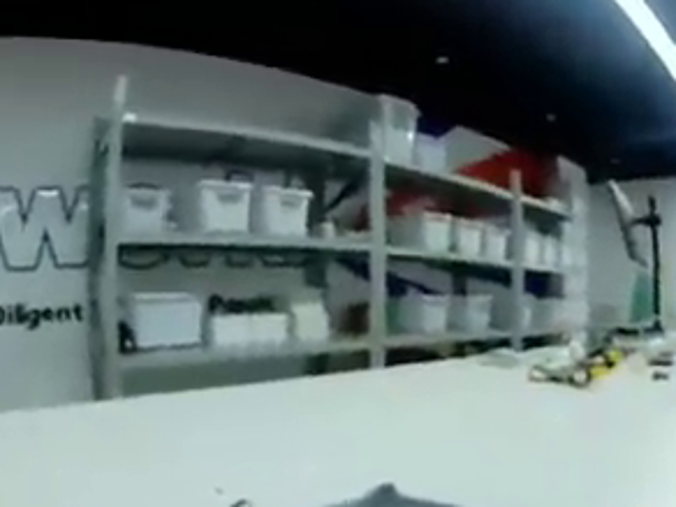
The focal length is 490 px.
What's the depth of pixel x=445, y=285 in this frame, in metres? Roughly 4.211 m.
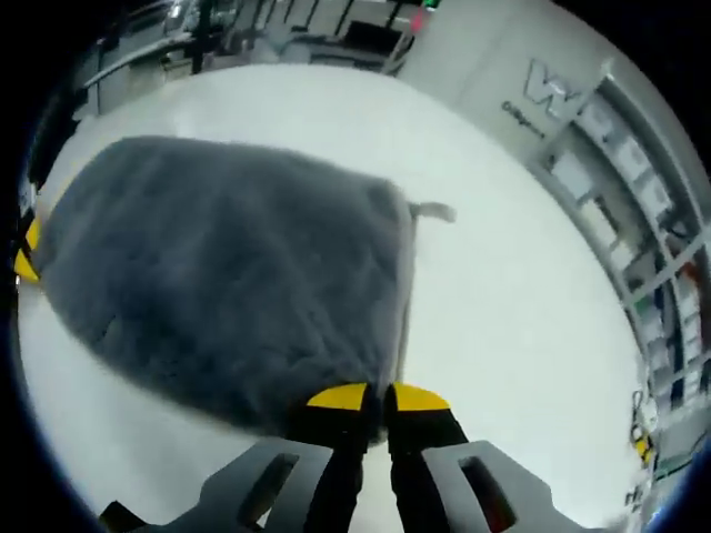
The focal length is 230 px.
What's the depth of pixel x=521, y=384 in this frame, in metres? Roughly 0.163 m.
